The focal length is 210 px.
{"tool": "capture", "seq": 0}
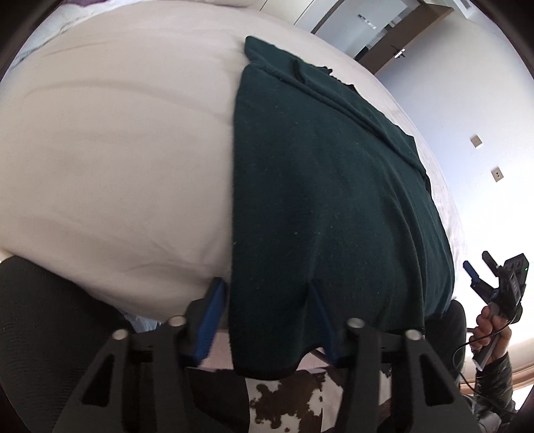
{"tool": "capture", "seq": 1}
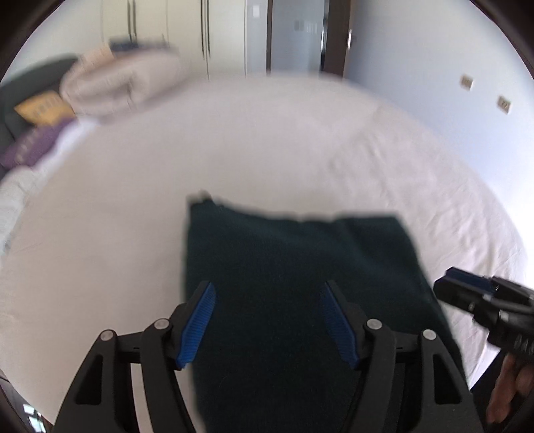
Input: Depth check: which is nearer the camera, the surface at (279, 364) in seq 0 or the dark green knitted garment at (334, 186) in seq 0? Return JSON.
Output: {"answer": "surface at (279, 364) in seq 0"}
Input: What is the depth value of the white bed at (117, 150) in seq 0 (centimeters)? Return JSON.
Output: {"answer_cm": 10.4}
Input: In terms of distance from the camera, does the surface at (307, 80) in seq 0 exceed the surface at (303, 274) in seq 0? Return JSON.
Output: {"answer": true}
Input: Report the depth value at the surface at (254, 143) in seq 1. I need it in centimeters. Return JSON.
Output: {"answer_cm": 36.8}
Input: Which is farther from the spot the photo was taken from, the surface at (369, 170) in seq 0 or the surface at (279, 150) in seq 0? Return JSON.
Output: {"answer": "surface at (369, 170) in seq 0"}
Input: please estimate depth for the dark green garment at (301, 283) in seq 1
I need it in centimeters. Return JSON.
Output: {"answer_cm": 17.8}
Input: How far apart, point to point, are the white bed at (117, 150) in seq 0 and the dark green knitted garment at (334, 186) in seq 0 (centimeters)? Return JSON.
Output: {"answer_cm": 17.2}
